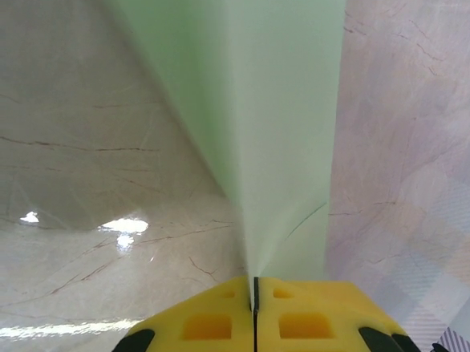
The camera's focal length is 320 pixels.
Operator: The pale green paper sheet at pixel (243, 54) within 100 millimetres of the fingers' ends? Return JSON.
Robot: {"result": true}
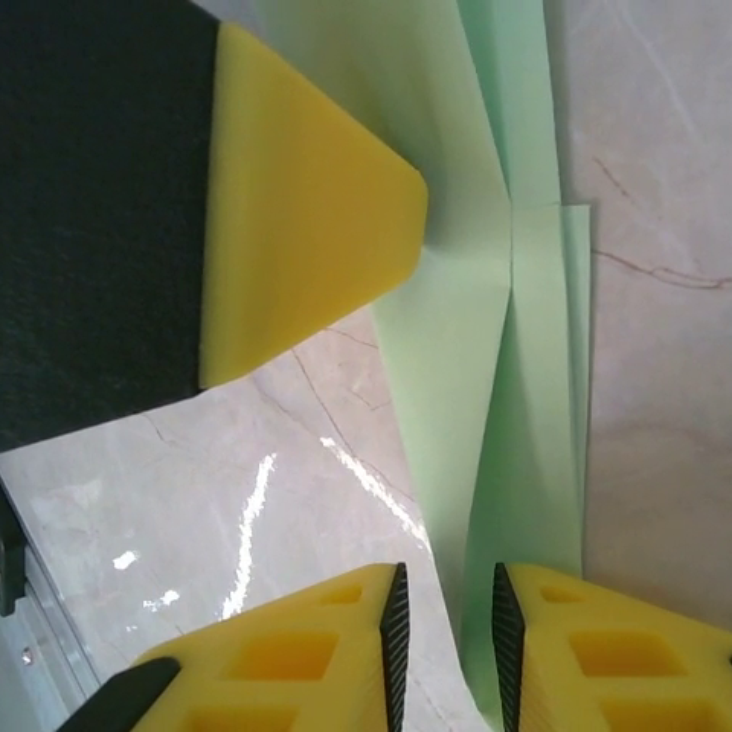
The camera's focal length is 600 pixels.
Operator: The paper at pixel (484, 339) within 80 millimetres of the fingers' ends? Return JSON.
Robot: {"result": true}
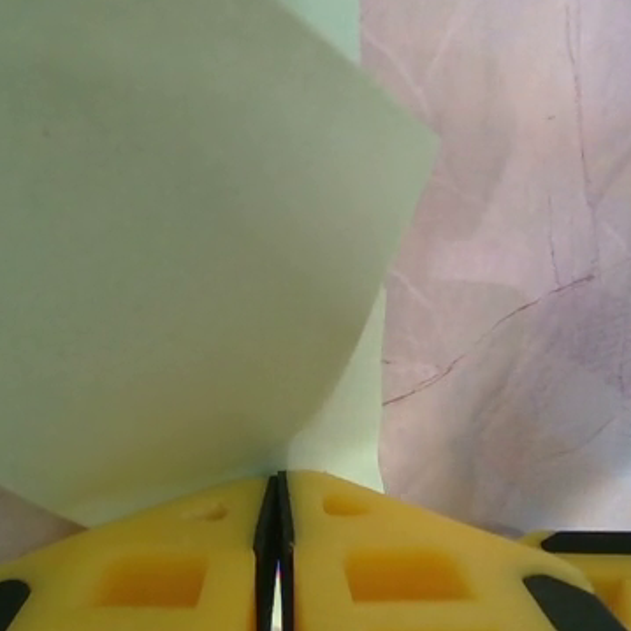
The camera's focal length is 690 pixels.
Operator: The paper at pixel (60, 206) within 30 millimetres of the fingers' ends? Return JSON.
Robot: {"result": false}
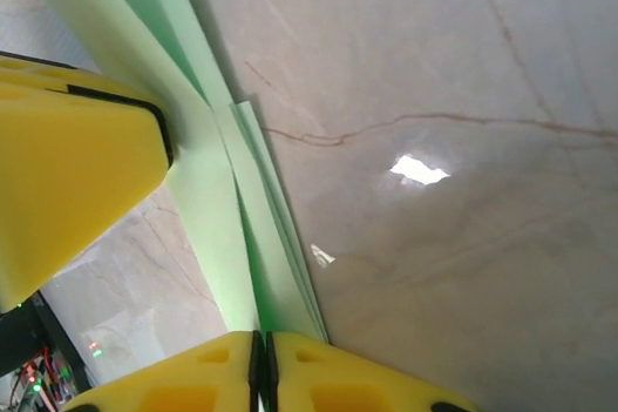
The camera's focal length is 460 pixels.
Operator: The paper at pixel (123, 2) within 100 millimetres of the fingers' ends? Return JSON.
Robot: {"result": true}
